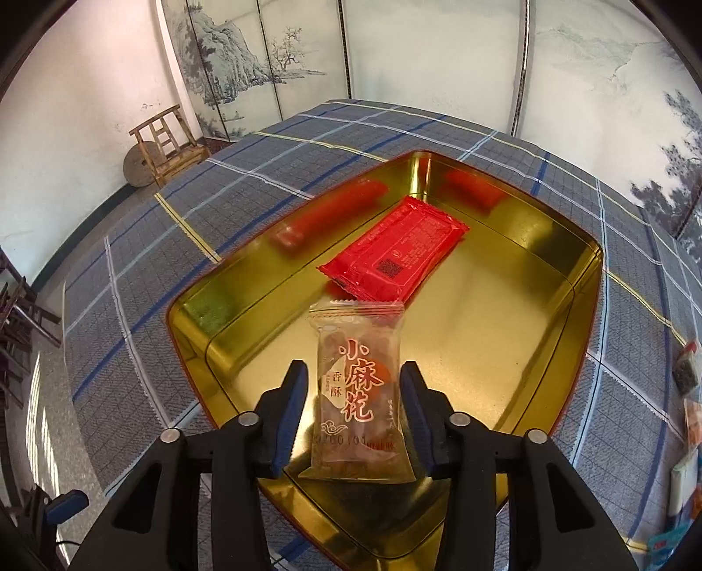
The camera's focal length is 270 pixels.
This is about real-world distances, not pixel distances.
spatial distance the spot at pixel (127, 294) to the spot at pixel (380, 89): 77.2 cm
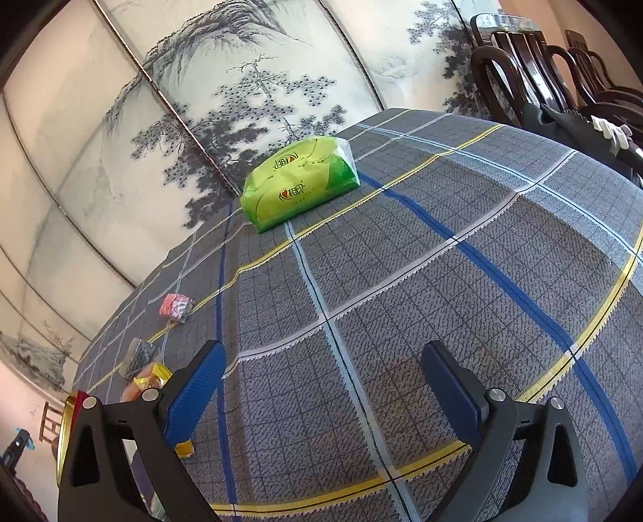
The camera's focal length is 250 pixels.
spatial distance the spot at pixel (466, 157) to the spot at pixel (290, 151): 20.5 cm
